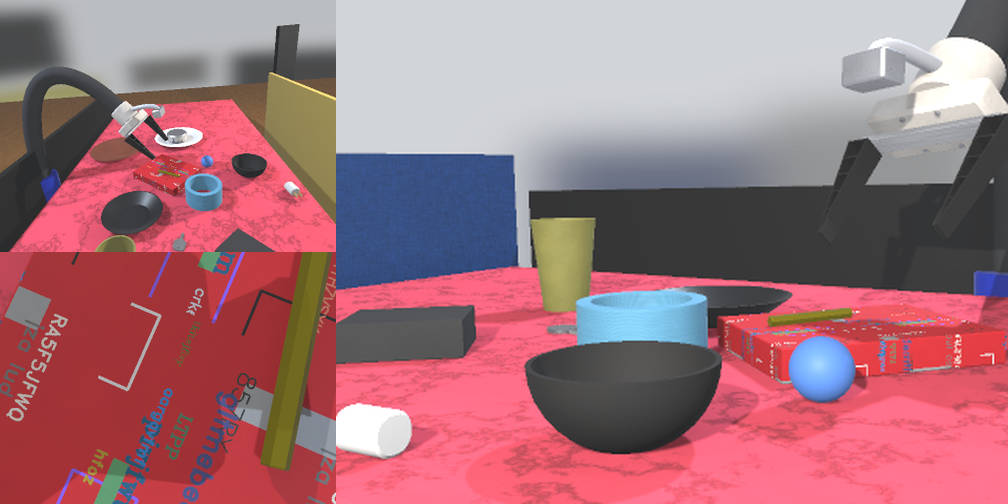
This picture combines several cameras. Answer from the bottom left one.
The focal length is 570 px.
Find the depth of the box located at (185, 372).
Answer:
17.6 centimeters
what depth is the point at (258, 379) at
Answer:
17.6 centimeters
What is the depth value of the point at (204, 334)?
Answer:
17.7 centimeters
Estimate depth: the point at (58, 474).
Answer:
17.3 centimeters
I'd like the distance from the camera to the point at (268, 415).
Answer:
17.5 centimeters
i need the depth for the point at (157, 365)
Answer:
17.6 centimeters
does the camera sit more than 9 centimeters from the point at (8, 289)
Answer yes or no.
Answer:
Yes
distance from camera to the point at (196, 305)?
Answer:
17.8 centimeters
